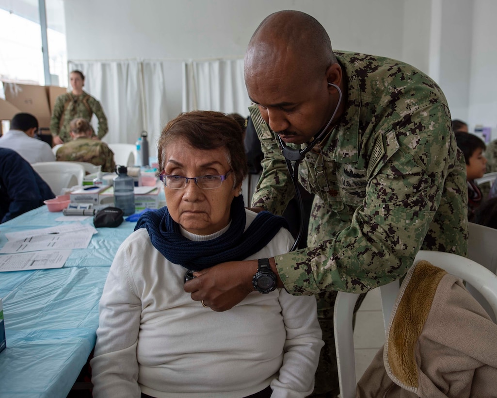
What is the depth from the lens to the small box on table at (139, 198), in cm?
246.5
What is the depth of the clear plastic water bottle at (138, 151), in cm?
421.1
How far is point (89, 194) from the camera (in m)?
2.467
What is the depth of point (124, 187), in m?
2.387
